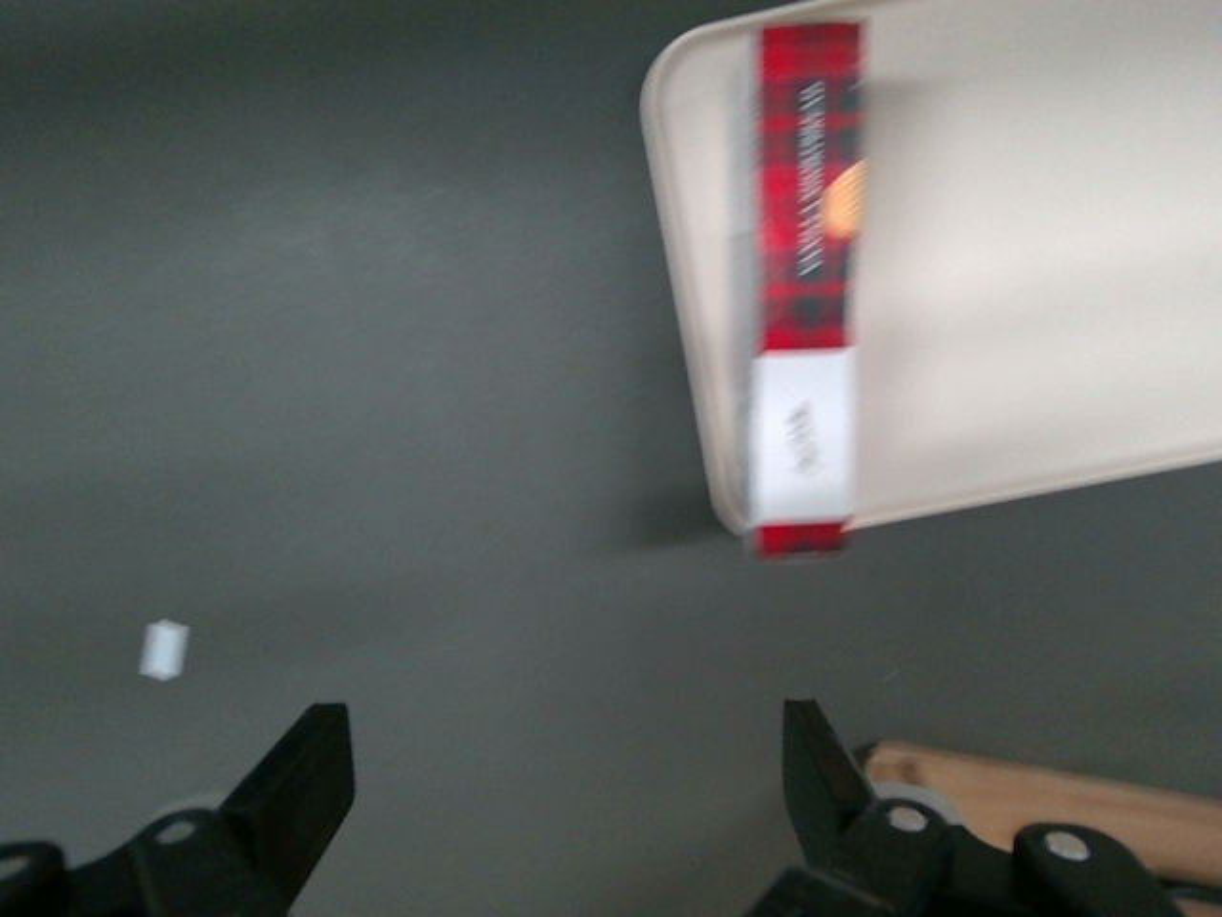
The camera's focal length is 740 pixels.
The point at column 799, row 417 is 3 inches above the table.
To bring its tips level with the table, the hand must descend 10 inches.
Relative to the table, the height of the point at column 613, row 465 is 0 inches.
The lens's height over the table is 16 inches.
